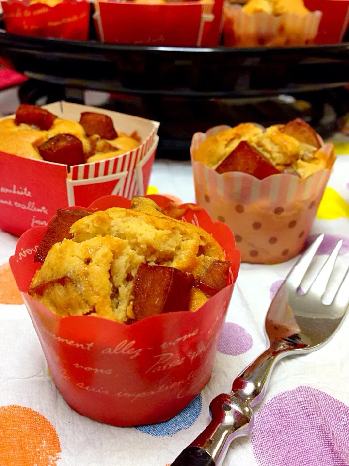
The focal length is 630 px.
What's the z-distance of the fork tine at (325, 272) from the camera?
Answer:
10.2 inches.
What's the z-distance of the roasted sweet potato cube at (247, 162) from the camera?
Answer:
10.3 inches.
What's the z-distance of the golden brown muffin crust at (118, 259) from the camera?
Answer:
8.0 inches.
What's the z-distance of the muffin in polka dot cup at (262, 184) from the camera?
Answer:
10.2 inches.
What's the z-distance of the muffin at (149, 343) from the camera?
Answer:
7.4 inches.
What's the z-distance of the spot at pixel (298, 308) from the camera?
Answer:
9.5 inches.
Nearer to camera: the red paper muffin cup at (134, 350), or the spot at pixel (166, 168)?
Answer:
The red paper muffin cup at (134, 350).
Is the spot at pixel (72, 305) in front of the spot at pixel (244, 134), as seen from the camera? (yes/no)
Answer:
Yes.
